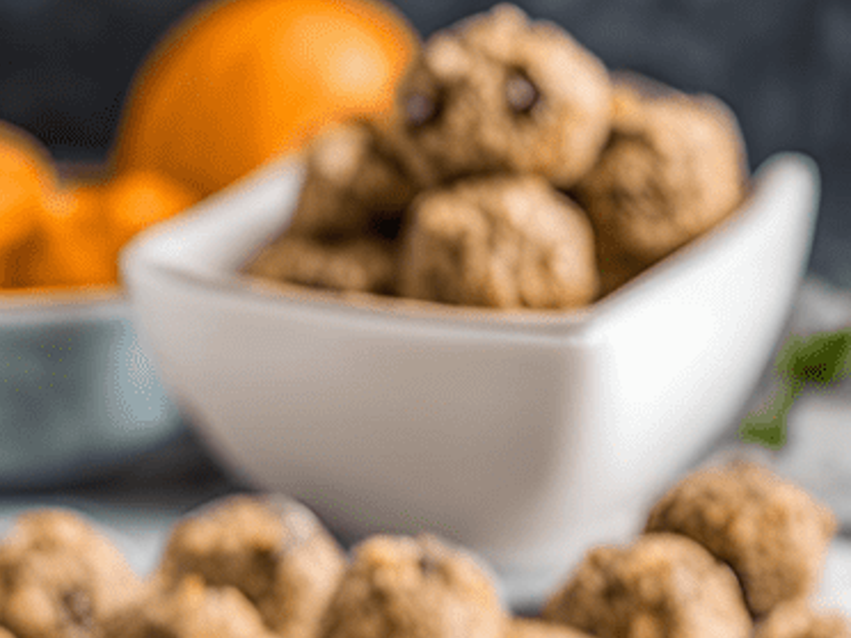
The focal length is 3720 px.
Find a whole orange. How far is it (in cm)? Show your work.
Location: (261, 76)
Edges: (115, 149), (396, 12)
Span in the image = sqrt((396 - 115)**2 + (149 - 12)**2) = 313 px
True span ~ 6.9 cm
Distance from the camera = focal length * true span / span in the image = 3720 * 6.9 / 313 = 82.0 cm
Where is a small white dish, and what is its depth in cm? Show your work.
Location: (465, 376)
Edges: (163, 376), (760, 369)
Span in the image = sqrt((760 - 163)**2 + (376 - 369)**2) = 597 px
True span ~ 11.6 cm
Distance from the camera = focal length * true span / span in the image = 3720 * 11.6 / 597 = 72.3 cm
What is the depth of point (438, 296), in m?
0.705
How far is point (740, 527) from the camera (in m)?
0.670
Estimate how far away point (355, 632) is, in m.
0.651
